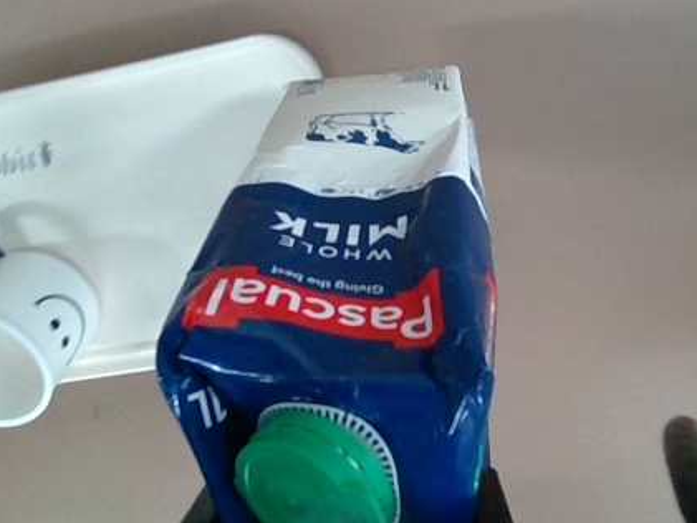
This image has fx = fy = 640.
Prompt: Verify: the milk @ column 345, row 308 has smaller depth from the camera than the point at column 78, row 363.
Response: Yes

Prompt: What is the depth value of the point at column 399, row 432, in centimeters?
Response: 11.9 centimeters

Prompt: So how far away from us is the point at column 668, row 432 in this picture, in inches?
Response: 6.8 inches

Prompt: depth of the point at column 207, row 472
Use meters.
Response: 0.133 meters

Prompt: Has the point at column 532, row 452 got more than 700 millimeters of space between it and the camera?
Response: No

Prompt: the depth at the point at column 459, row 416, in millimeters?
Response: 116 millimeters

